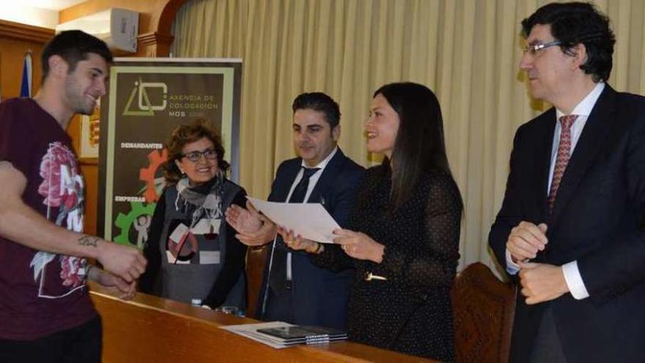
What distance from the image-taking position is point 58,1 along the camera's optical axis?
6227 millimetres

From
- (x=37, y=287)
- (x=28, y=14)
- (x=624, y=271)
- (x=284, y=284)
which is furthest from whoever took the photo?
(x=28, y=14)

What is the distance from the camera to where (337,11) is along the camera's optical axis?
4.34m

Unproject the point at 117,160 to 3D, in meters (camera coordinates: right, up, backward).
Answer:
(-1.35, 0.14, -4.80)

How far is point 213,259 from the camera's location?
309 cm

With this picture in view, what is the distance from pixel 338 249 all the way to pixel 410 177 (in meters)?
0.45

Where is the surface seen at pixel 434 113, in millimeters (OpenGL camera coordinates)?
(362, 221, -2355)

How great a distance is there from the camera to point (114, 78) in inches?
189

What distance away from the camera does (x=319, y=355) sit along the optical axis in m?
1.90

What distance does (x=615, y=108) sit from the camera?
178cm

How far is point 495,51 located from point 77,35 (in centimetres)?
214

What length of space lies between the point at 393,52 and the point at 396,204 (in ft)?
6.14

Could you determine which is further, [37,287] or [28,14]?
[28,14]

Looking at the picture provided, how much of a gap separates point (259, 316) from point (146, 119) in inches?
90.1

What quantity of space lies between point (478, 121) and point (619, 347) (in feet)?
6.81

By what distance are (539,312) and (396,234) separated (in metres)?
0.59

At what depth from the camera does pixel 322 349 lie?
75.4 inches

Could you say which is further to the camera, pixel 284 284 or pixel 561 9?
pixel 284 284

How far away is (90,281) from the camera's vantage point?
2568 mm

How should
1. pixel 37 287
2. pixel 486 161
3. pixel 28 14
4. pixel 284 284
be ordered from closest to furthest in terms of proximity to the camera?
pixel 37 287, pixel 284 284, pixel 486 161, pixel 28 14

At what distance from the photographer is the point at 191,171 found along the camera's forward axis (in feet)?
10.5

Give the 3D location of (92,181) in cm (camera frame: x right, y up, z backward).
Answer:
(-202, 0, -641)

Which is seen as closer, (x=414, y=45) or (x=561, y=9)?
(x=561, y=9)
